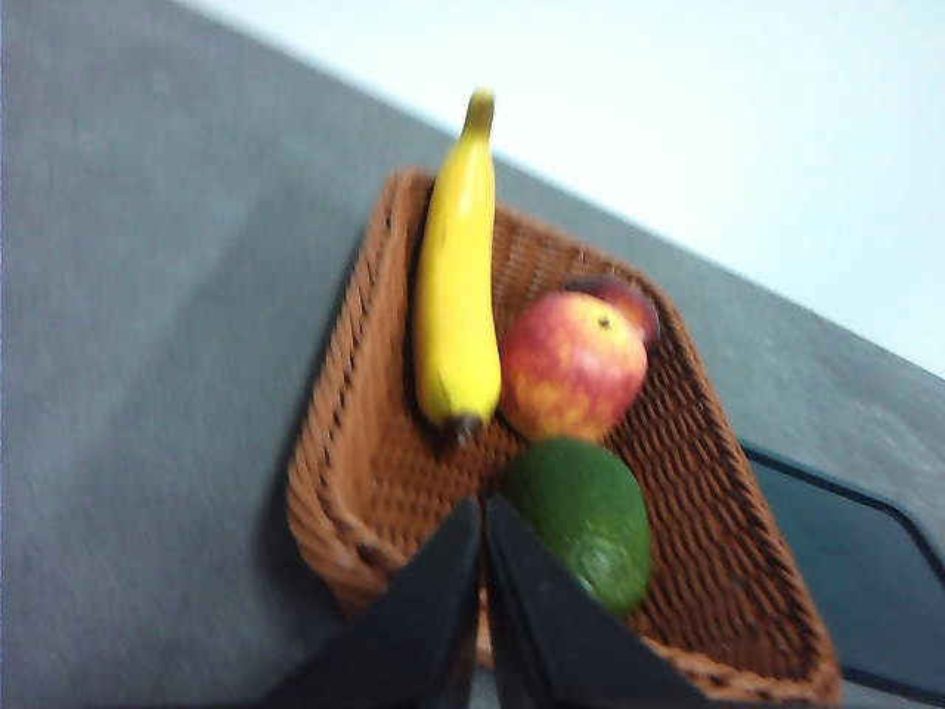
line length the brown wicker basket at column 371, row 489 to the yellow banana at column 455, row 282 (cm)	11.1
range to the red apple at column 572, row 365 (cm)	29.9
estimated width of the yellow banana at column 455, row 282 (cm)	3.8
the dark green avocado at column 586, row 520 vs the yellow banana at column 455, row 282 closest	dark green avocado
